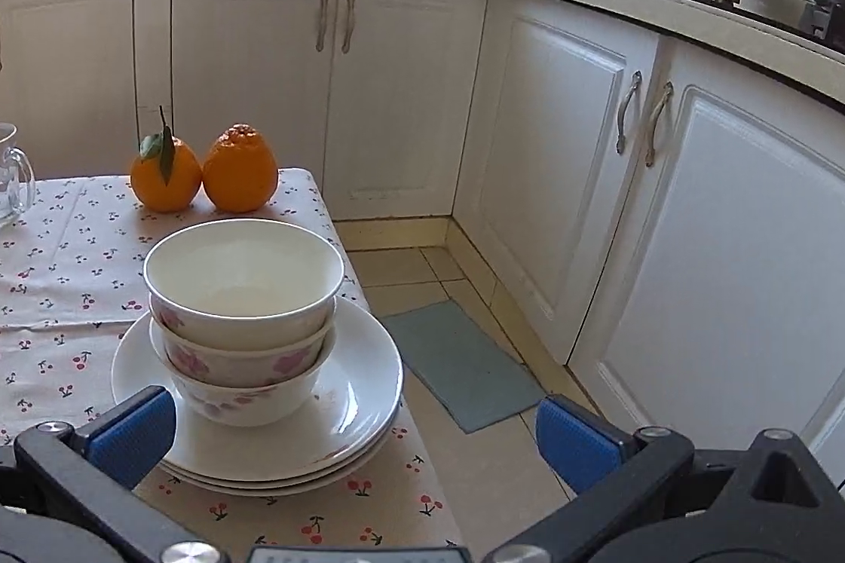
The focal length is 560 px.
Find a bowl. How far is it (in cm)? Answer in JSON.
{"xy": [232, 283], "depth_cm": 32.6}
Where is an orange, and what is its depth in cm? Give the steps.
Location: (240, 164)
Endpoints: (216, 140), (262, 204)
Size in pixels = sqrt((262 - 216)^2 + (204 - 140)^2) = 79 px
Actual size: about 8.3 cm
Depth = focal length * actual size / size in pixels = 560 * 8.3 / 79 = 58.8 cm
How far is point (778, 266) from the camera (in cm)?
57.4
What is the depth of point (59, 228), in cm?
53.0
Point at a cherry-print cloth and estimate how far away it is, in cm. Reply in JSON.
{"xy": [52, 283], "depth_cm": 45.2}
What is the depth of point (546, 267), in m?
1.125
